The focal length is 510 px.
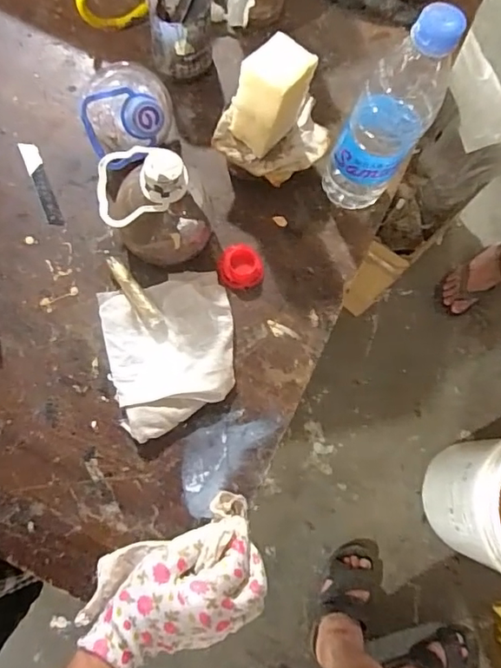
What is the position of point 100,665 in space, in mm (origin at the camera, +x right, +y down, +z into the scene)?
(-107, 234, 370)

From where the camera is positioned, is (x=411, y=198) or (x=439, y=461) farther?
(x=439, y=461)

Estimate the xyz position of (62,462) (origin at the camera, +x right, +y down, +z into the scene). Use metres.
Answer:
(-0.169, 0.114, 0.456)

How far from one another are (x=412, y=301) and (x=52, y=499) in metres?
1.114

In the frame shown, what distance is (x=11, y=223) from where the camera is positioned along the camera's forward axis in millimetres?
495

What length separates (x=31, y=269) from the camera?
489 millimetres

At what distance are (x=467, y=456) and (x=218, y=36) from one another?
37.17 inches

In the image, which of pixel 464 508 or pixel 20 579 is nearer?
pixel 20 579

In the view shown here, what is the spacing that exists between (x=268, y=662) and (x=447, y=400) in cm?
73.2

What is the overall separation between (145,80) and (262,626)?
114.9 centimetres

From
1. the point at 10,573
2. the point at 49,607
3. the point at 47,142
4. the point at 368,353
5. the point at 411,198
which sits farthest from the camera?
the point at 368,353

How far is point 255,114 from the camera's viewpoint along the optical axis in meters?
0.431

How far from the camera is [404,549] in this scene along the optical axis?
122.3cm

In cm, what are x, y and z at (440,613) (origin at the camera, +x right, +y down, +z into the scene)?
(41.3, 61.0, 117.2)

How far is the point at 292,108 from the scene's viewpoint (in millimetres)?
441

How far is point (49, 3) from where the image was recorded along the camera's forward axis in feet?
1.781

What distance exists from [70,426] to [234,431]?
0.150m

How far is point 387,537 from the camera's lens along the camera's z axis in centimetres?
122.8

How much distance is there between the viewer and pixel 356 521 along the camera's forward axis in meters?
1.238

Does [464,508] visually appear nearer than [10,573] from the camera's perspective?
No

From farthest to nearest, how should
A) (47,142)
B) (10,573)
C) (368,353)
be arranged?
(368,353), (47,142), (10,573)

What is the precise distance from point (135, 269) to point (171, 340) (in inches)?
3.28

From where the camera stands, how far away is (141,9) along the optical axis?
54.2cm
